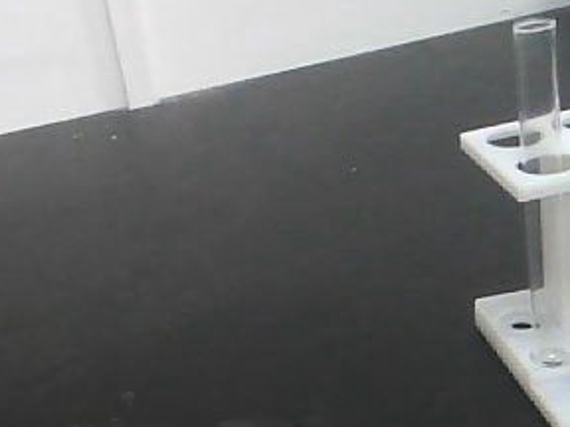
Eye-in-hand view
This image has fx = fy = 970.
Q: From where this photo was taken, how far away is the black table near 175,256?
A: Around 23.2 in.
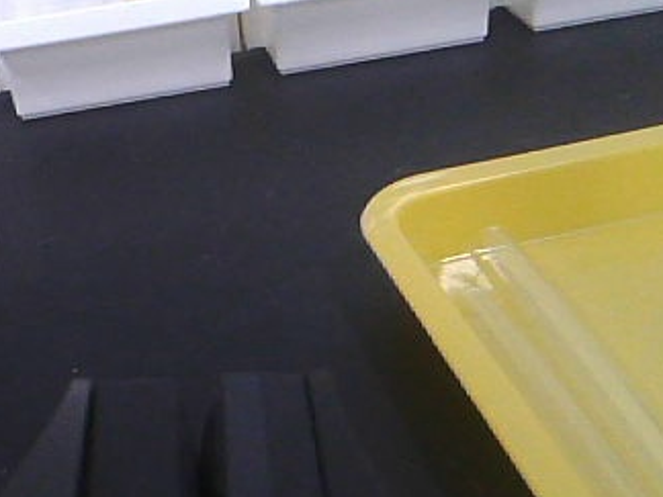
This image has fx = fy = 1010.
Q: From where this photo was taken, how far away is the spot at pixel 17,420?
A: Around 14.4 in.
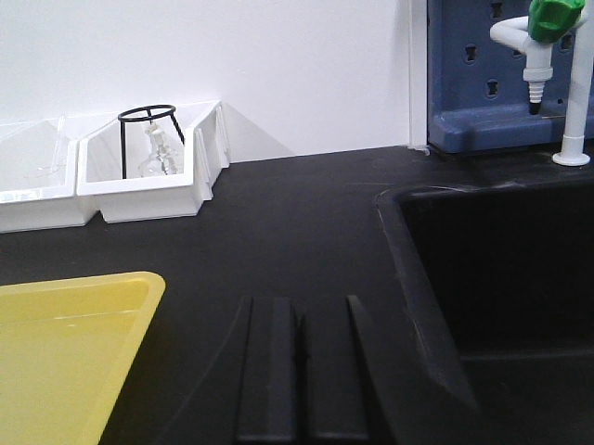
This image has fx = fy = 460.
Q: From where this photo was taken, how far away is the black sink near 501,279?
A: Around 25.2 in.
